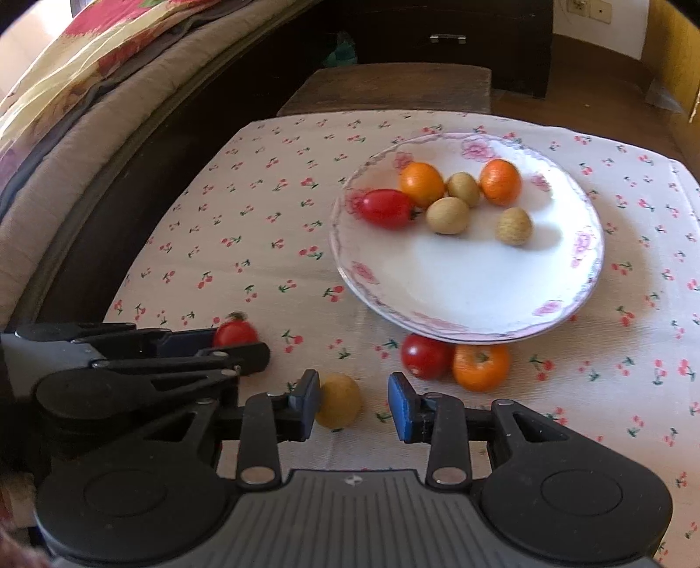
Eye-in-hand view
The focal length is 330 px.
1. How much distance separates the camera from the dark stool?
14.0 in
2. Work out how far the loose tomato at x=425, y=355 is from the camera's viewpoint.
6.7 in
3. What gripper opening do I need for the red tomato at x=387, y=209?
1.4 in
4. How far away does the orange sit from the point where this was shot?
6.3 in
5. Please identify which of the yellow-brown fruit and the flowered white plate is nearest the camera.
the yellow-brown fruit
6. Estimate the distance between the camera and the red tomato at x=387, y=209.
8.5 in
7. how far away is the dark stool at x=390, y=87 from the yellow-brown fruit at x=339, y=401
15.3 in
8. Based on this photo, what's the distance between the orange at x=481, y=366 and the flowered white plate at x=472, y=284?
2.4 in
